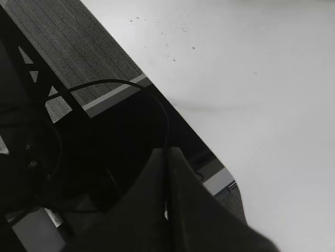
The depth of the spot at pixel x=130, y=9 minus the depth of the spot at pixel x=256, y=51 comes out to 6.2 cm.
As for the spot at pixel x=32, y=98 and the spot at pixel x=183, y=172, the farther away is the spot at pixel x=32, y=98.
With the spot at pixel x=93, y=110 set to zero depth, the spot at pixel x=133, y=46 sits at -28.9 cm.
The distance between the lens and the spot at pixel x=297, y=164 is 22.9 cm.
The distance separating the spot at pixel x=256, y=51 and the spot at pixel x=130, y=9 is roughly 15.0 cm.
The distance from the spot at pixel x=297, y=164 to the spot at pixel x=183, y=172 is 17.4 cm.
